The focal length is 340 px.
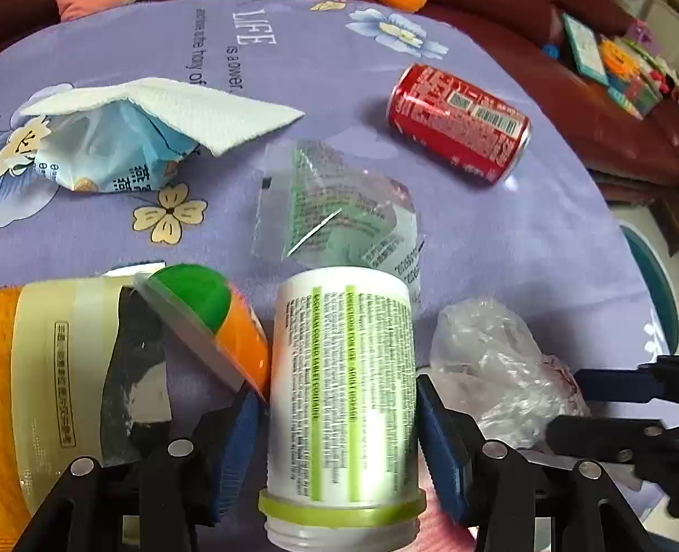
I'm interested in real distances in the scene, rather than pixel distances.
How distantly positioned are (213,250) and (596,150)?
0.93m

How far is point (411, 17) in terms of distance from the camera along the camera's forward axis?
1.288 ft

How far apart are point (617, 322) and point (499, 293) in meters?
0.13

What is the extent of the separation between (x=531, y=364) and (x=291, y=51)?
310 millimetres

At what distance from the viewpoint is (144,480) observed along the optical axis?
5.7 cm

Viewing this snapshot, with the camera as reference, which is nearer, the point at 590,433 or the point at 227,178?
the point at 590,433

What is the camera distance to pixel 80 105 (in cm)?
10.8

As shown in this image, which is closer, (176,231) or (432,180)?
(176,231)

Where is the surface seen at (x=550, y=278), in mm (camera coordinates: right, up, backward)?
(145, 0, -205)

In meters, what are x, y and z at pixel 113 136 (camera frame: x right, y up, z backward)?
(-0.118, 0.075, -0.141)

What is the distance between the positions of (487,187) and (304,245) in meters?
0.16

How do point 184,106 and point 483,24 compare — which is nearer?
point 184,106

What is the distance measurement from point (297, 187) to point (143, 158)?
0.285 feet

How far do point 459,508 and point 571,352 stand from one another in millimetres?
170

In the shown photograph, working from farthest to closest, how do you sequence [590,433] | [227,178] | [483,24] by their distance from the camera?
[483,24] > [227,178] > [590,433]

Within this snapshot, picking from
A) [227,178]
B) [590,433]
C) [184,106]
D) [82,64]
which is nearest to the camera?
[590,433]

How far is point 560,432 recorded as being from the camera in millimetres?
108

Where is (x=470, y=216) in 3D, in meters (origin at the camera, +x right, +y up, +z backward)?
(0.085, 0.039, -0.211)

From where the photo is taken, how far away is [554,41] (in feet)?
2.96

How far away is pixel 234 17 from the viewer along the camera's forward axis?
0.29 meters

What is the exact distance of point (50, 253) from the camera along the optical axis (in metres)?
0.14

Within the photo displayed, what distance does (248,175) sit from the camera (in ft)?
0.61

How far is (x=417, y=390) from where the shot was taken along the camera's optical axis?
0.342 feet
